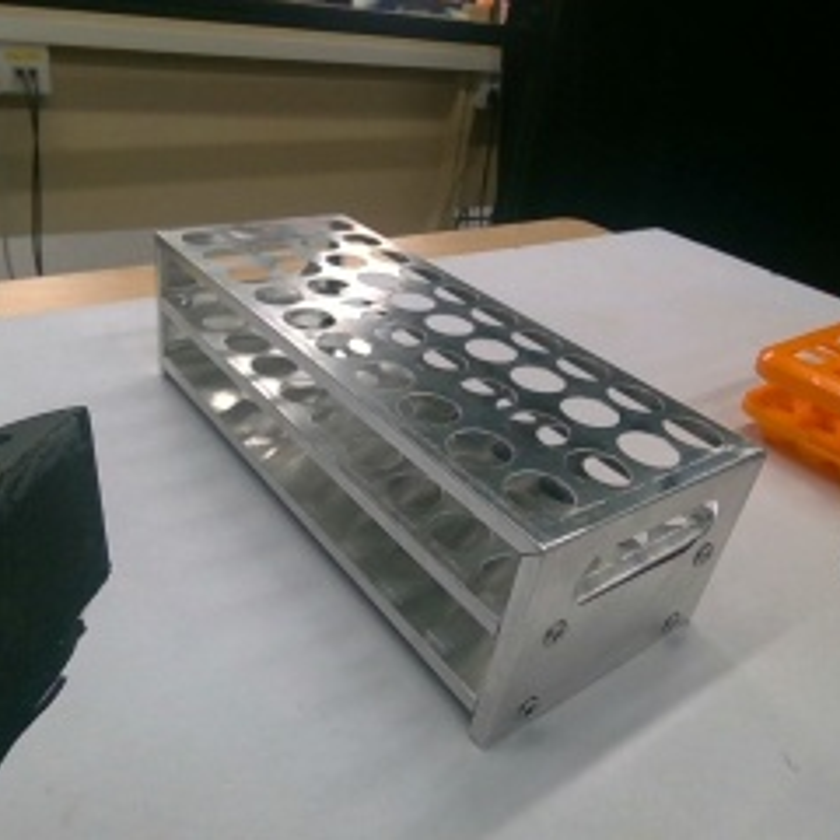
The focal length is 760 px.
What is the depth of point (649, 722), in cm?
23.0
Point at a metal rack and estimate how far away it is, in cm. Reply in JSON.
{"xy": [442, 474], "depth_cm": 20.3}
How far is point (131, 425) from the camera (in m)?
0.337
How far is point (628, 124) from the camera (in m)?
1.509
